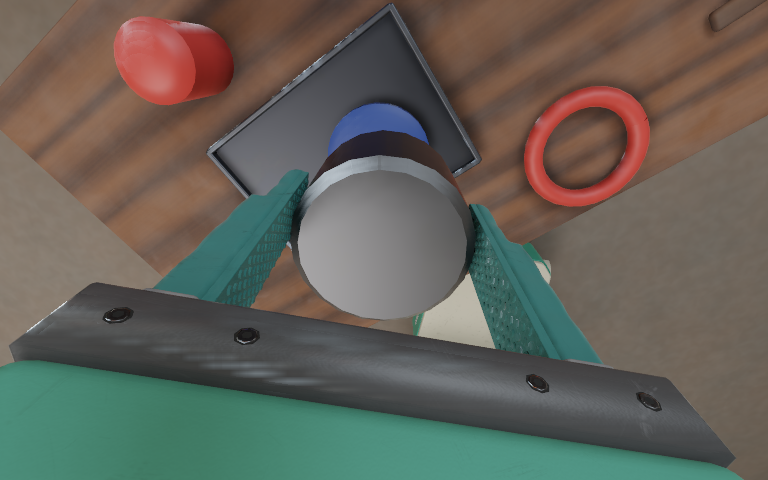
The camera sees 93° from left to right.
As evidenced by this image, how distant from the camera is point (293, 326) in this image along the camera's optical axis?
0.075 meters

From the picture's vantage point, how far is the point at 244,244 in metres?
0.121

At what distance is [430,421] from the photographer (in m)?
0.062

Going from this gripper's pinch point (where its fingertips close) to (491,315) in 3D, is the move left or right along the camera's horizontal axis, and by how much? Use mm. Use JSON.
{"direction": "right", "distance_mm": 41}

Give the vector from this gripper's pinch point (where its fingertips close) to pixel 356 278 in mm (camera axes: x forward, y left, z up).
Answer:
(-26, 15, -37)

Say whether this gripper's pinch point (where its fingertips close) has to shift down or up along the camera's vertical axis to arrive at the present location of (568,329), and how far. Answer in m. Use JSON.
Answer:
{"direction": "down", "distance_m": 0.046}

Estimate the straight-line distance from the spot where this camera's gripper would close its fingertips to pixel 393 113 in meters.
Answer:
0.163

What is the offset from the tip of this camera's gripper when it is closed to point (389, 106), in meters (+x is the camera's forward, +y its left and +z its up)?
(0.130, -0.004, 0.104)

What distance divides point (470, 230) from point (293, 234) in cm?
8.3

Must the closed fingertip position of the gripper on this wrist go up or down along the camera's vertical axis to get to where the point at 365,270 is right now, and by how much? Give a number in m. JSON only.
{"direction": "down", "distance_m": 0.033}

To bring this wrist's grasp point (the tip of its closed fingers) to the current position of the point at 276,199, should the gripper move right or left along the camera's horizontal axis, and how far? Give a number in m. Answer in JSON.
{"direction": "left", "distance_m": 0.047}

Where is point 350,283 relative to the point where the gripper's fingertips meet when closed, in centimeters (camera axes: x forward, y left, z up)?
(-2.5, 1.8, -4.0)

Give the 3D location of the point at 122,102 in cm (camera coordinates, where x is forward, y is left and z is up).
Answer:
(36.0, 25.7, 13.5)

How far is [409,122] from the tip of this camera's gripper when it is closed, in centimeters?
16.3

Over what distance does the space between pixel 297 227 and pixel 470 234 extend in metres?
0.081

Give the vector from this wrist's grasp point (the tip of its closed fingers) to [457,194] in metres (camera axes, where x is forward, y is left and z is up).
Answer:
(-0.043, -0.032, 0.002)

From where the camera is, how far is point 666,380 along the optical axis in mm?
83

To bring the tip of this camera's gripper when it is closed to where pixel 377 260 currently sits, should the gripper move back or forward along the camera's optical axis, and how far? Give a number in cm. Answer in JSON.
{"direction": "back", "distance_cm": 3.1}

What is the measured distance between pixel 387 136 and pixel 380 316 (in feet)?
0.313

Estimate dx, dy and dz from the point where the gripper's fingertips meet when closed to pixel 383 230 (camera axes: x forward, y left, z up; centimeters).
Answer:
(-3.8, 0.2, -1.4)
